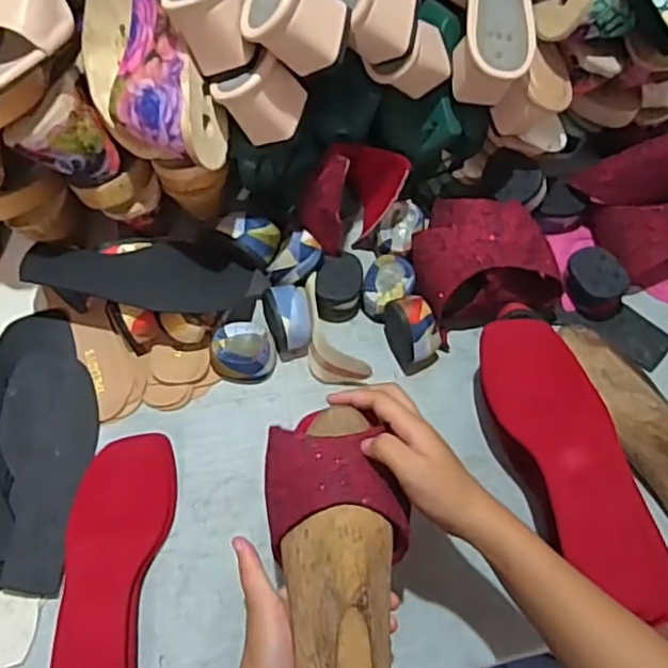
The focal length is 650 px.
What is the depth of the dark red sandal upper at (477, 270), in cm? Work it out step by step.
Endpoints: (414, 268), (559, 268)
Actual size ≈ 14.1 cm
Apparent size = 559 − 414 = 145 px
Depth = focal length × actual size ÷ apparent size = 650 × 14.1 ÷ 145 = 63.2 cm
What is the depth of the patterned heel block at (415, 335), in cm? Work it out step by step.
Endpoints: (397, 299), (425, 369)
Actual size ≈ 7.1 cm
Apparent size = √((425 − 397)² + (369 − 299)²) = 75 px
Depth = focal length × actual size ÷ apparent size = 650 × 7.1 ÷ 75 = 61.5 cm
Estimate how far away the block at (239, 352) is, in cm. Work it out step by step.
Endpoints: (209, 353), (276, 353)
Actual size ≈ 6.3 cm
Apparent size = 276 − 209 = 67 px
Depth = focal length × actual size ÷ apparent size = 650 × 6.3 ÷ 67 = 61.1 cm
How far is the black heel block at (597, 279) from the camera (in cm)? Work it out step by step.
Endpoints: (597, 246), (597, 321)
Actual size ≈ 7.4 cm
Apparent size = 321 − 246 = 75 px
Depth = focal length × actual size ÷ apparent size = 650 × 7.4 ÷ 75 = 64.1 cm
